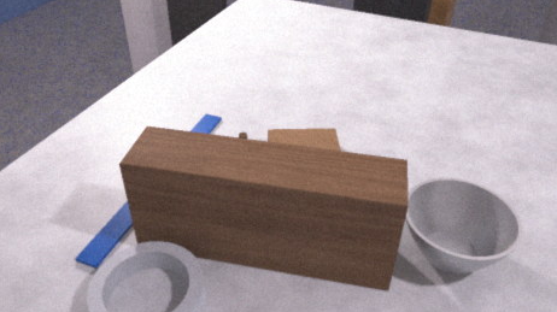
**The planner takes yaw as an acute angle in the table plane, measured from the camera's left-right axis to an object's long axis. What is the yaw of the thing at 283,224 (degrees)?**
11 deg

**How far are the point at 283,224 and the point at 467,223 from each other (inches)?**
8.1 inches

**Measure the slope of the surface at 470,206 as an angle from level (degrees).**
64 deg

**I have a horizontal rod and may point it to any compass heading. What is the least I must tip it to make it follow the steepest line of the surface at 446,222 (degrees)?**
58 deg

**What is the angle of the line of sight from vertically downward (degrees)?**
51 deg

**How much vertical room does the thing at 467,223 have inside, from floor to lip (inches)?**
2.0 inches

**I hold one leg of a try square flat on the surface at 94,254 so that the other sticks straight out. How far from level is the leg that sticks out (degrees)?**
89 deg

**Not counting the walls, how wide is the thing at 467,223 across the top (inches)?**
3.9 inches

